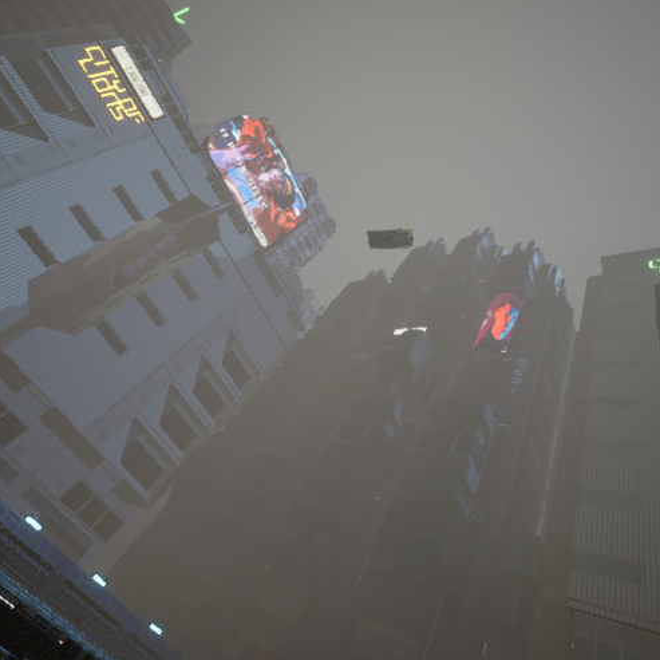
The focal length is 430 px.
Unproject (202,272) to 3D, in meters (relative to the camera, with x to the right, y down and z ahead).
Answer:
(-18.47, -8.58, 64.06)

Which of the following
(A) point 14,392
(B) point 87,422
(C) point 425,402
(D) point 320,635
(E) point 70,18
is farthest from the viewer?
(E) point 70,18

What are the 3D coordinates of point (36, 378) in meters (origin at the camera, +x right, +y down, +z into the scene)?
(-30.99, 4.98, 48.41)

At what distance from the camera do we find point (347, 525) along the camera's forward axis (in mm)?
47702

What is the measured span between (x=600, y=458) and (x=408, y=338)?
28.9 metres

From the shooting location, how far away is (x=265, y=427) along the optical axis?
7102cm

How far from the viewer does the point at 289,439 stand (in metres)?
65.2

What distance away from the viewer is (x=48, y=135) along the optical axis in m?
50.4

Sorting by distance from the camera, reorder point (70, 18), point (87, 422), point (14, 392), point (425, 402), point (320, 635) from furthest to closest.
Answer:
point (70, 18), point (425, 402), point (87, 422), point (14, 392), point (320, 635)

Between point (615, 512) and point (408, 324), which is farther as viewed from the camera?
point (408, 324)

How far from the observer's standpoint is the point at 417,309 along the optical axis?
242ft

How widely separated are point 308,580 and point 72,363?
1367 inches

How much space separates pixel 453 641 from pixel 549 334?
1708 inches

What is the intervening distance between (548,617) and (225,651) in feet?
95.9

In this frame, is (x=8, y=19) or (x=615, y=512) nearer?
(x=615, y=512)

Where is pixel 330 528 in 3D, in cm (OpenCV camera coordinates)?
(15, 2032, 4542)

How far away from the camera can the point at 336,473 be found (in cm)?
5049

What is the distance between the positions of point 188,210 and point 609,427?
63893 mm

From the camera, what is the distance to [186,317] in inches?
2430

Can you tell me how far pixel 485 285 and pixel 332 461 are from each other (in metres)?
44.7

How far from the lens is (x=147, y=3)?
7667 cm

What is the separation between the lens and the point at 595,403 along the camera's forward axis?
4596cm

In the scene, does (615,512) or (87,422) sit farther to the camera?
(87,422)
